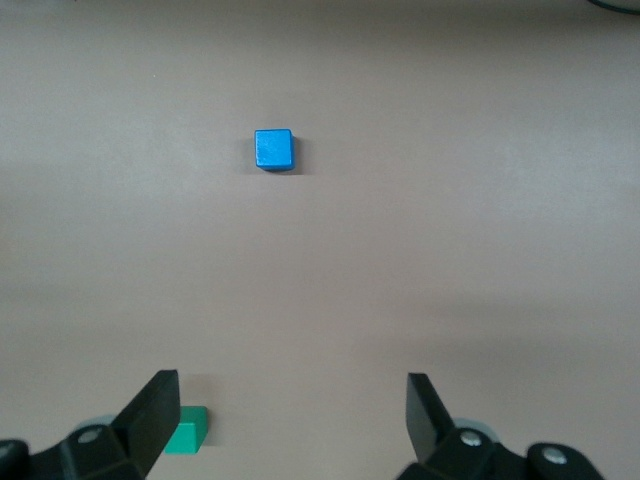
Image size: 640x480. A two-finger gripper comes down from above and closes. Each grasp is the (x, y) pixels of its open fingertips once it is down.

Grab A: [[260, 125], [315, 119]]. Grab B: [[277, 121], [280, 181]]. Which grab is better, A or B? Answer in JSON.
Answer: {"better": "B", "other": "slips"}

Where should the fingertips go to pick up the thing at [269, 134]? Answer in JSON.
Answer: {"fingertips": [[252, 151], [302, 151]]}

